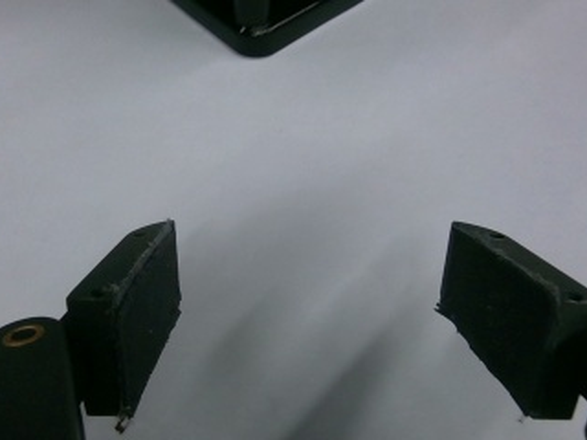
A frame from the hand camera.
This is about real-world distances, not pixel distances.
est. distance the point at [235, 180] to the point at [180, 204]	24 mm
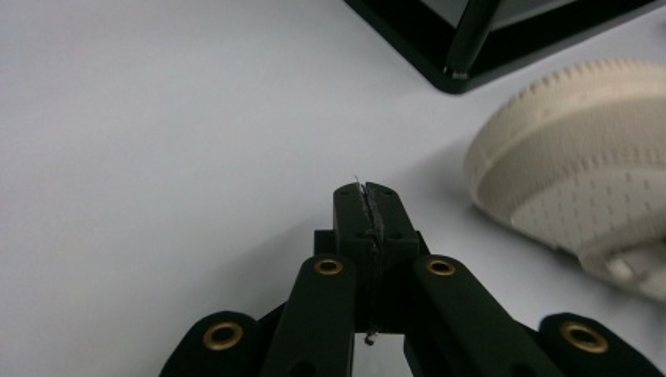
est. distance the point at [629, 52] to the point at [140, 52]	337 mm
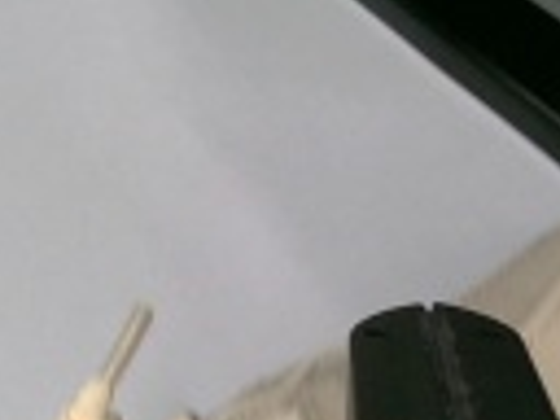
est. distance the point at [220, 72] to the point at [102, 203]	55 mm
